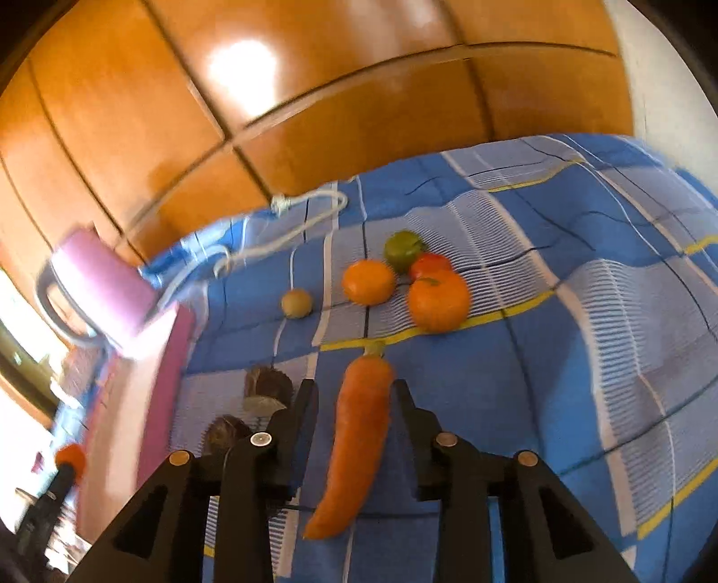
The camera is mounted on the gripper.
Q: Please provide the camera-relative position of the carrot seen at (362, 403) as an (x, y, z) triple in meters, using the convention x forward, y right, z down.
A: [0.111, 0.004, 0.038]
